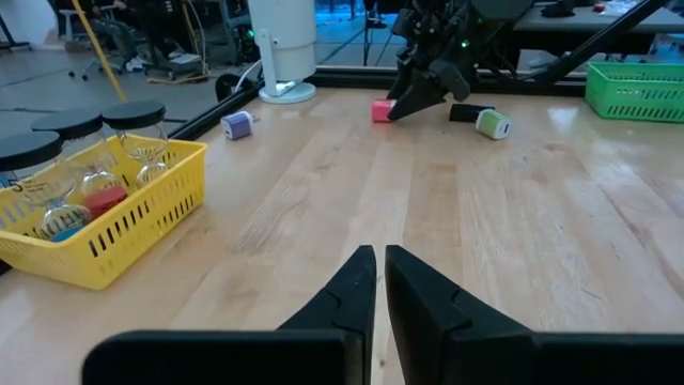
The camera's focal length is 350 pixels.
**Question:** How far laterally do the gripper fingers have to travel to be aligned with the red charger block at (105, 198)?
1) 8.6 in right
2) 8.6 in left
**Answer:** 2

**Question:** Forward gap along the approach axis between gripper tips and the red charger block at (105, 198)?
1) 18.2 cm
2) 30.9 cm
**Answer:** 1

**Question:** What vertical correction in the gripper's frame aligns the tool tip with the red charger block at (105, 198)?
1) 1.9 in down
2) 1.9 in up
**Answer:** 1

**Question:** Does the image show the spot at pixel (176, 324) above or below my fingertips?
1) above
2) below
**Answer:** 2

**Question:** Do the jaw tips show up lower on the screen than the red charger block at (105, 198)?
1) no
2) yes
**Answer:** 2

